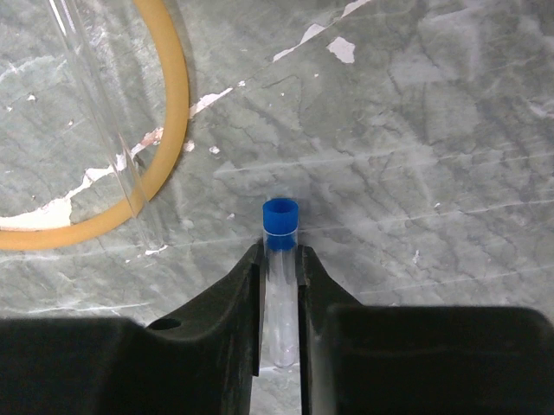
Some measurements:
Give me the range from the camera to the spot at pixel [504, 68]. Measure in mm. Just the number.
114
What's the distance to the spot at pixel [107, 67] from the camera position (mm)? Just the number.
120
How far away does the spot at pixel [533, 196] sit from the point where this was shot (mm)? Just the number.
135
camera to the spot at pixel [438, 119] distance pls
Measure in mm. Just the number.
123
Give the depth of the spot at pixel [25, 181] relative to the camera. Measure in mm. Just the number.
142
